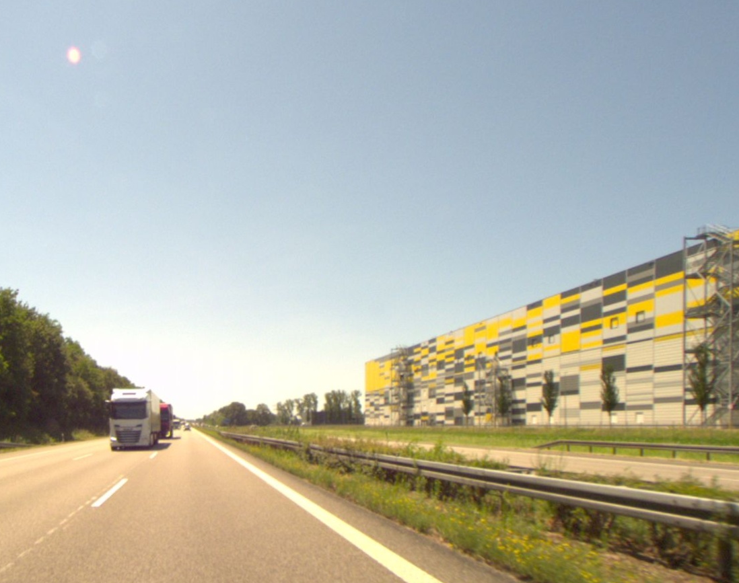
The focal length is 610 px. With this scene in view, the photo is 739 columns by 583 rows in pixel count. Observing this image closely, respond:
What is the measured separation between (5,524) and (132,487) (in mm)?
5894

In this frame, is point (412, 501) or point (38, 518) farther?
point (412, 501)

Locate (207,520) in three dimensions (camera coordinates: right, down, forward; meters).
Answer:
(-2.64, 3.74, 9.52)

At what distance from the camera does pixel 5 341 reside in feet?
177

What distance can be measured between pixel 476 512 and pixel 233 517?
4.00 m

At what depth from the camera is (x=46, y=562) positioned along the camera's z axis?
6.20 metres

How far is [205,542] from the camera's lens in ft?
25.1

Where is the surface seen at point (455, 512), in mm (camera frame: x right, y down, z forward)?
(1416, 3809, 11019)

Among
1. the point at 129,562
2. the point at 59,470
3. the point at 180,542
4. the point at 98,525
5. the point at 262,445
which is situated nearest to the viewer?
the point at 129,562

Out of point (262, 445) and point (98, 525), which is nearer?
point (98, 525)

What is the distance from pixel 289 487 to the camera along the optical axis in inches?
569

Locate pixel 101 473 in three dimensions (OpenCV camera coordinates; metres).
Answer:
(-8.94, 5.89, 18.64)

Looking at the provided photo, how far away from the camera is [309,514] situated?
33.8ft

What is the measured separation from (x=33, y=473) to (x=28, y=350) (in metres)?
42.0

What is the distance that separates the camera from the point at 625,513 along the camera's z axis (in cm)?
715

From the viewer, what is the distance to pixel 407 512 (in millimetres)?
10213

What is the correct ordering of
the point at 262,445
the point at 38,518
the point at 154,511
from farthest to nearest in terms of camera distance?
the point at 262,445
the point at 154,511
the point at 38,518

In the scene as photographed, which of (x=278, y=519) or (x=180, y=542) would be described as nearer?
(x=180, y=542)

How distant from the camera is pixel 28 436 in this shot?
48.7 metres

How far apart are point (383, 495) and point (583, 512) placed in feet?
16.5

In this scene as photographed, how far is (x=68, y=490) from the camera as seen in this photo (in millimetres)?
13618

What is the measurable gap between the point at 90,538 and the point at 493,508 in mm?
7216

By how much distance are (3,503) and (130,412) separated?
27743 millimetres
